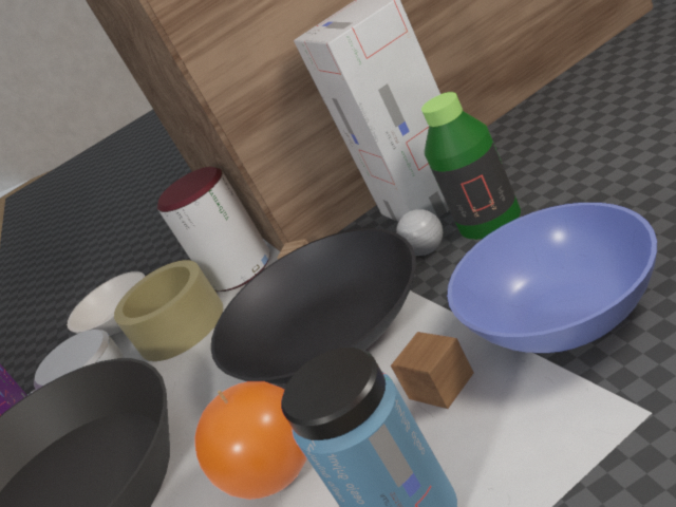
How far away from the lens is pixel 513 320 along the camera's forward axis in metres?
0.570

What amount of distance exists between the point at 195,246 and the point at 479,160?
0.295m

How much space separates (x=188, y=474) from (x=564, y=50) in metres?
0.588

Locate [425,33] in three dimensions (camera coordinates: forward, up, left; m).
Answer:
(0.790, 0.216, -0.085)

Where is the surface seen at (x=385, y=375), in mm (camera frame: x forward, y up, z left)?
(432, -66, -25)

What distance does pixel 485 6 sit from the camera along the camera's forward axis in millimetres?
811

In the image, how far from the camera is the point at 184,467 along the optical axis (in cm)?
60.9

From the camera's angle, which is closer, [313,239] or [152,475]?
[152,475]

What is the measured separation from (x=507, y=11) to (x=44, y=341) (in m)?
0.628

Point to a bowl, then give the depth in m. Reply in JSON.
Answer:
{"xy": [102, 305], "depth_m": 0.891}

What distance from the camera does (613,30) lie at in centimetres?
88.9

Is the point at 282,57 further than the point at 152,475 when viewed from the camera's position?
Yes

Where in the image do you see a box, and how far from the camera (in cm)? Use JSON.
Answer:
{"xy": [378, 99], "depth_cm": 68.1}

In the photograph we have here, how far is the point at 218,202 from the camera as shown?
76.8 cm

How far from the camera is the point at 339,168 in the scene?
79.0 cm

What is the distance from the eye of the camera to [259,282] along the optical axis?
0.725m

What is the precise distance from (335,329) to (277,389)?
0.448 feet

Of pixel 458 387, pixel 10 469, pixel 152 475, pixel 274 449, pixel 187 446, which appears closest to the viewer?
pixel 274 449

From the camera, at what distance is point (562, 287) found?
577 millimetres
